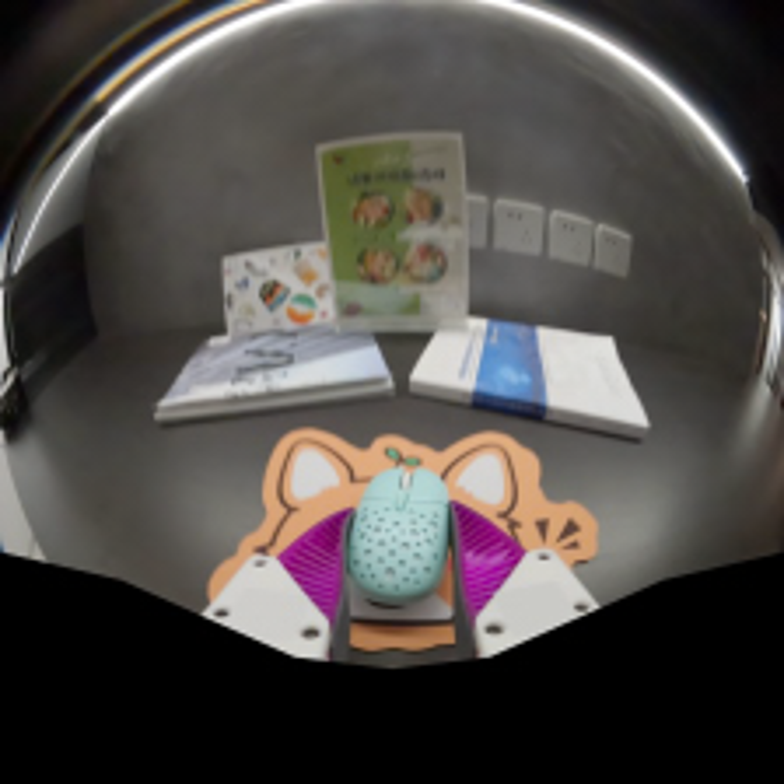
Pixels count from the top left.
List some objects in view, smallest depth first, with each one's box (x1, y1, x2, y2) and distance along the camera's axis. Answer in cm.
orange cat-shaped mouse pad: [206, 430, 598, 651]; 24.1 cm
white book: [410, 318, 651, 438]; 34.1 cm
white book: [154, 326, 396, 424]; 36.5 cm
green menu sign: [315, 133, 469, 332]; 37.9 cm
white wall socket: [595, 224, 634, 276]; 41.2 cm
white wall socket: [550, 210, 595, 266]; 42.5 cm
white wall socket: [466, 192, 490, 248]; 42.7 cm
white wall socket: [494, 200, 546, 256]; 43.4 cm
white patterned card: [224, 242, 332, 336]; 49.3 cm

